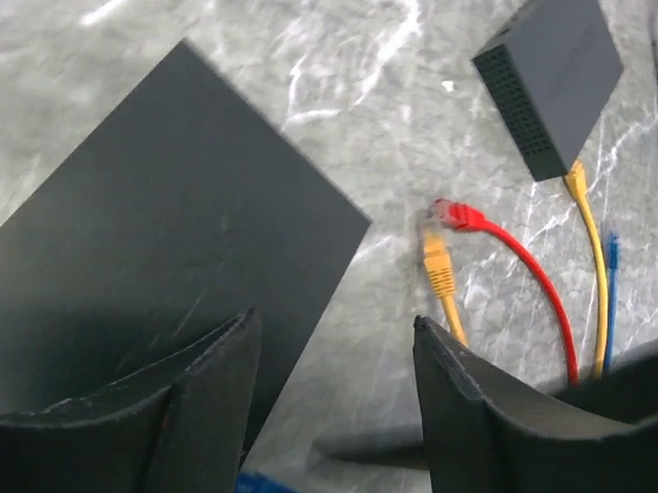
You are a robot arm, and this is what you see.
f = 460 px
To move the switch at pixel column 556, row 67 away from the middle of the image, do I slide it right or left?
right

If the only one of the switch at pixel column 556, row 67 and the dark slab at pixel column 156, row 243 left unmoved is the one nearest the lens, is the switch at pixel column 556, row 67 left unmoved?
no

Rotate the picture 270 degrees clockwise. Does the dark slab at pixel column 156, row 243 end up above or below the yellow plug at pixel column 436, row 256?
below

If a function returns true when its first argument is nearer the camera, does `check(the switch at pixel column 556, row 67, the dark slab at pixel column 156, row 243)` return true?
no

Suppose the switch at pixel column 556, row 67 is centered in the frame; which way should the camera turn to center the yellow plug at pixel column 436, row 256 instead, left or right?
left

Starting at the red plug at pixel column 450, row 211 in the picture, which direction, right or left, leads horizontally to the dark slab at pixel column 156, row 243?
left

